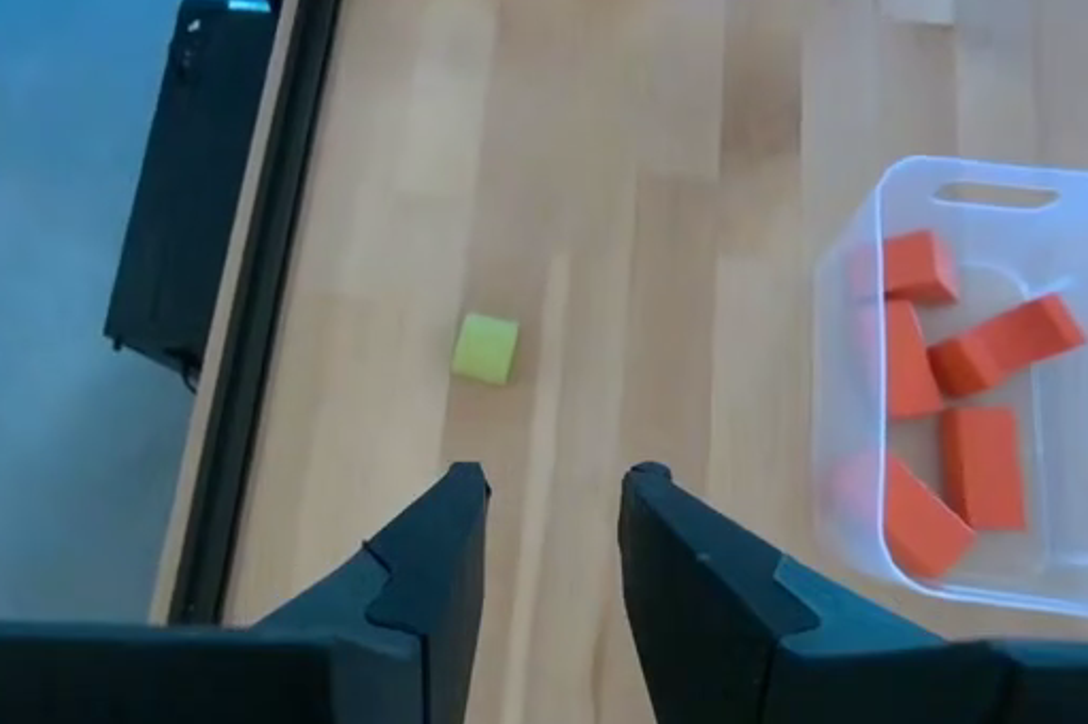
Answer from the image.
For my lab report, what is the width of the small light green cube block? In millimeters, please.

Approx. 32 mm

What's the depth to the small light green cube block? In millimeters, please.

Approx. 381 mm

